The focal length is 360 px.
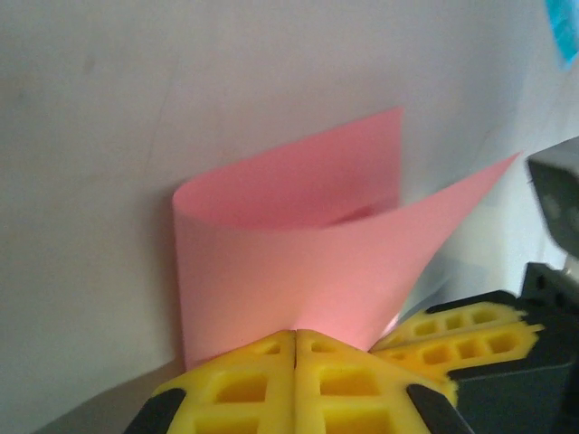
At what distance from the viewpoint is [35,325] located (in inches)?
2.44

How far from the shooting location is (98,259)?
6.7 cm

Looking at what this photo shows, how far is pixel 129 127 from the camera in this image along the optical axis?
0.212ft

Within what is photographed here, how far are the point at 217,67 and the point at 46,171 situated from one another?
0.124 ft

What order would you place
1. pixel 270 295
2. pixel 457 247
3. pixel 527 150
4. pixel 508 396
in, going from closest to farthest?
pixel 270 295 < pixel 508 396 < pixel 457 247 < pixel 527 150

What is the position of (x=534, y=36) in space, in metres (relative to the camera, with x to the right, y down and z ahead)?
(0.138, -0.102, 0.200)

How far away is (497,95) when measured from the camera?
183mm

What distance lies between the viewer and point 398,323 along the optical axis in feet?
0.54

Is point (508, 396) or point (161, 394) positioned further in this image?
point (508, 396)

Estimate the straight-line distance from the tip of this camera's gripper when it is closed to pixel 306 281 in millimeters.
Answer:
18

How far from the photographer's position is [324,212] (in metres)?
0.11

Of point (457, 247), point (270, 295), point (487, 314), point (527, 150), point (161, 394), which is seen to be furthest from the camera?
point (527, 150)

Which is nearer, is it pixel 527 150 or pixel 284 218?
pixel 284 218

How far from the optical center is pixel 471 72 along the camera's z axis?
15.6cm

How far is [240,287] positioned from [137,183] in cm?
3.3

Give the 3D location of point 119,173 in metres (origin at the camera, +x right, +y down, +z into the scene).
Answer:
(-0.031, -0.008, 0.065)

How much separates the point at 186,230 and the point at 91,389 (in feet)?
0.12

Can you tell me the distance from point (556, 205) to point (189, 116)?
138 mm

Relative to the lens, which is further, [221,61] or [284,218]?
[284,218]

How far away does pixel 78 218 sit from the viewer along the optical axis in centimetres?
6.2

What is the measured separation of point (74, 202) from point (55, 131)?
12 millimetres

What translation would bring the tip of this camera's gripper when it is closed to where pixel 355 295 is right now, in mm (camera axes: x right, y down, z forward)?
(20, -8, 26)

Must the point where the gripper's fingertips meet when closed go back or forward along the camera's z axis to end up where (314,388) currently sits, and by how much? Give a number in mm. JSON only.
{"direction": "back", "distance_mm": 29}

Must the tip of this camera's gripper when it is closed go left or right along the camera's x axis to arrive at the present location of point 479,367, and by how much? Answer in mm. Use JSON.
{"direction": "right", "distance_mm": 64}

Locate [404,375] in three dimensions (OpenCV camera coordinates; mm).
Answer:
(22, 31, 68)

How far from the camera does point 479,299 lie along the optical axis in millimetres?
159

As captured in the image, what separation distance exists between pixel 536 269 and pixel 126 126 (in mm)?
184
